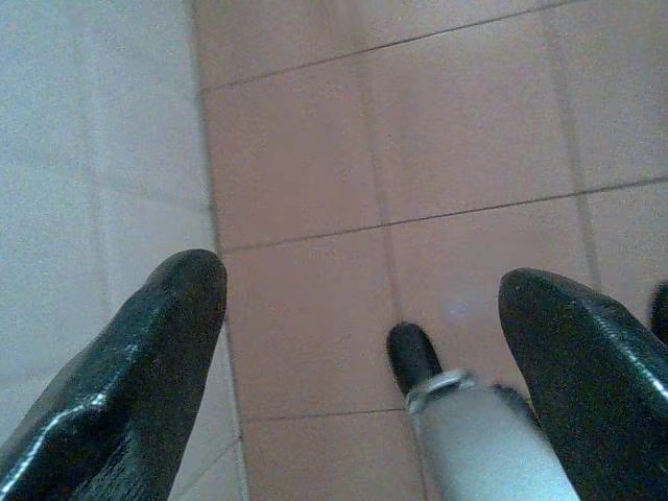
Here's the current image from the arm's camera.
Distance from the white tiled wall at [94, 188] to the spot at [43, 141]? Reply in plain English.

The spot at [43, 141] and the white tiled wall at [94, 188] sit about 0.072 m from each other.

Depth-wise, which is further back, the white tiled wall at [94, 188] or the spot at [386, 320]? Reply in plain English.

Ranking the white tiled wall at [94, 188] and the spot at [386, 320] by depth, the farther comes out as the spot at [386, 320].

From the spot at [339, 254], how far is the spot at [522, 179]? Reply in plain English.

As the crow flies, the spot at [339, 254] to the spot at [522, 179] is 0.311 m.

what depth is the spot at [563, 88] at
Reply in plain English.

The spot at [563, 88] sits 0.649 m from the camera.

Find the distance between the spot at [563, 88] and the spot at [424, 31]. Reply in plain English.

distance from the spot at [563, 88] to the spot at [424, 31] is roughly 0.239 m

